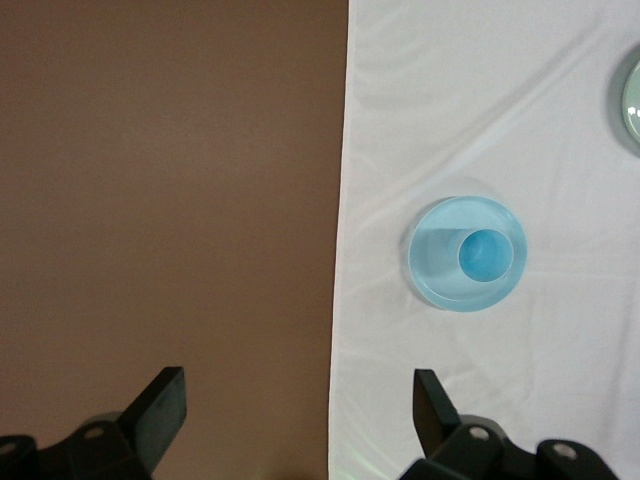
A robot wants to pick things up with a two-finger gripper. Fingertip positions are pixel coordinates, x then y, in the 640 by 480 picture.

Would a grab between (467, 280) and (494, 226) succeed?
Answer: Yes

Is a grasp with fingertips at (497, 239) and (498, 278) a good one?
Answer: No

